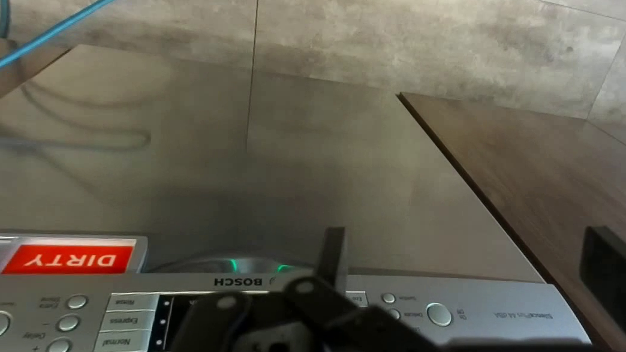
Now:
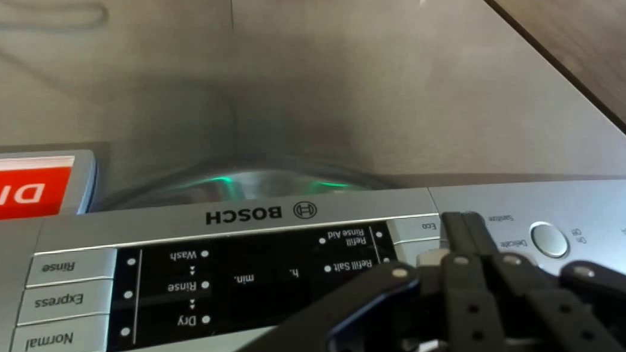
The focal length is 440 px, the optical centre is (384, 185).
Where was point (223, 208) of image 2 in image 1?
[226, 277]
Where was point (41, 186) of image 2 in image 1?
[113, 256]
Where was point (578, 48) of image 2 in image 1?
[504, 186]
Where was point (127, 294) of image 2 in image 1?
[162, 321]
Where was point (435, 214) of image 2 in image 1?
[362, 292]
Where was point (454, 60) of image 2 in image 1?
[403, 191]
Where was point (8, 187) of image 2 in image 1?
[94, 256]
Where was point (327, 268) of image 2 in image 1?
hidden
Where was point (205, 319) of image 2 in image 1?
hidden
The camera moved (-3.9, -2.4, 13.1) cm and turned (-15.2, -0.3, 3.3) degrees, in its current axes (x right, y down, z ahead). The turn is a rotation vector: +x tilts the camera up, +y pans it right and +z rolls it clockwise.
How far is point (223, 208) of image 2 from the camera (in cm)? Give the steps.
Same point in image 1: (226, 277)
Lens distortion: small
Without the rotation = (226, 277) rotated by (15.2, 0.3, -3.3) degrees = (234, 168)
Parallax in y = 168 - 208 = -40 px
Pixels from centre = 168 - 185 = -17 px
Depth = (focal length * move down - pixels from centre * move ahead) / parallax = (440 * (-2.4) - (-17) * 13.1) / (-40) = (-1056 - (-222.7)) / (-40) = -833.3 / (-40) = 20.8 cm
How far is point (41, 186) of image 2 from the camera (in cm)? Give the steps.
Same point in image 1: (113, 256)
Lens distortion: small
Without the rotation = (113, 256) rotated by (15.2, 0.3, -3.3) degrees = (120, 154)
Parallax in x = 120 - 41 = 79 px
Pixels from centre = 120 - 384 = -264 px
Depth = (focal length * move right - pixels from centre * move ahead) / parallax = (440 * (-3.9) - (-264) * 13.1) / 79 = (-1716 - (-3458.4)) / 79 = 1742.4 / 79 = 22.1 cm
